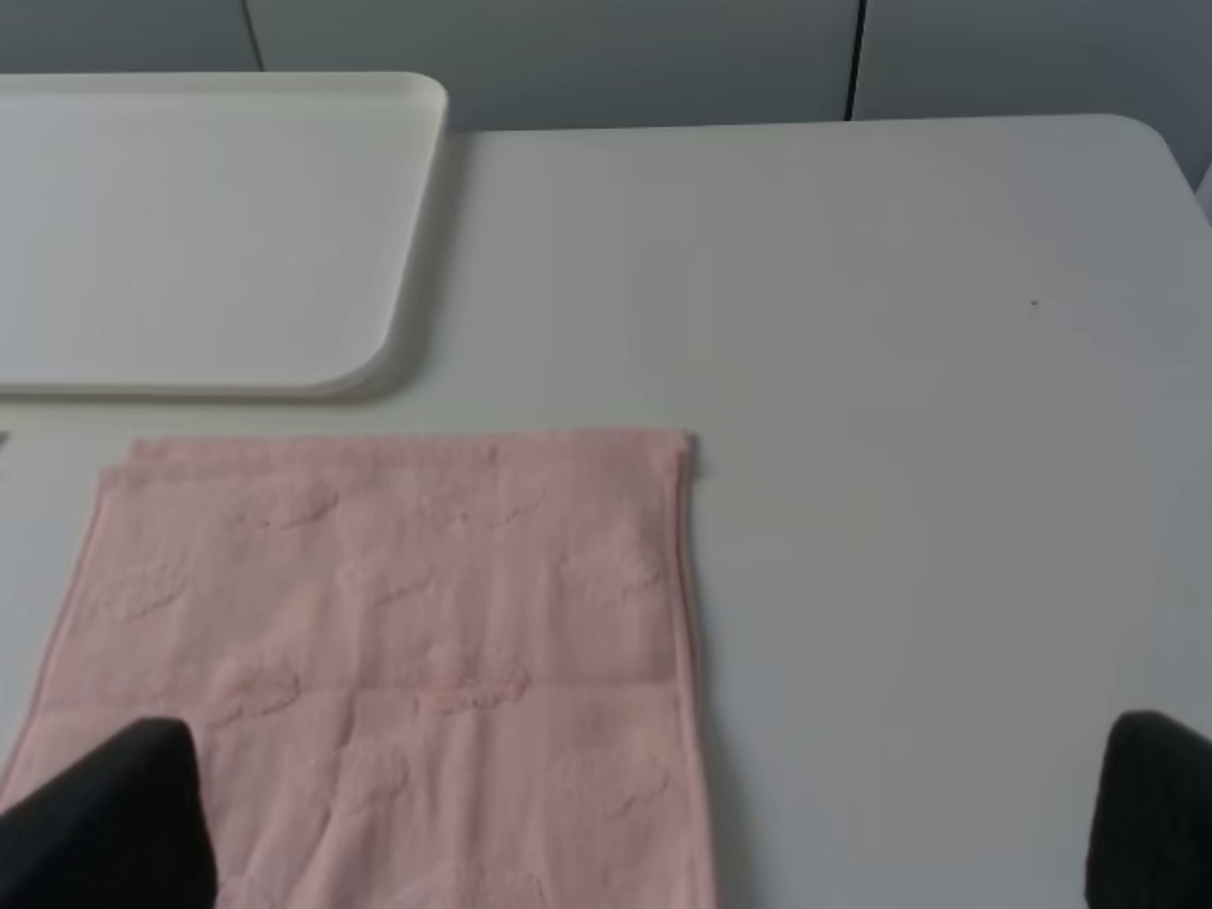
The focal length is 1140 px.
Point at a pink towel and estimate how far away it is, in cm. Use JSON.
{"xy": [419, 644], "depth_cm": 42.9}
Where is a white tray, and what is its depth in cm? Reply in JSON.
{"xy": [209, 231], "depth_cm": 60.4}
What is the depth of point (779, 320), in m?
0.544
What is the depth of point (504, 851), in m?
0.377
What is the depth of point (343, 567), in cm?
45.7
